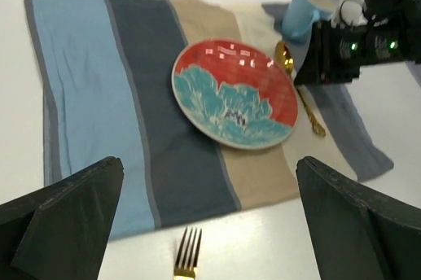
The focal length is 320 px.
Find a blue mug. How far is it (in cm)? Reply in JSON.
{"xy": [308, 7], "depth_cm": 58.3}
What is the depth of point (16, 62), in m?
0.428
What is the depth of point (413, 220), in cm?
7.1
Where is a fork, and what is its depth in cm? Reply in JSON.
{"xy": [185, 263], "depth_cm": 37.4}
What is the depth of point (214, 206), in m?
0.422
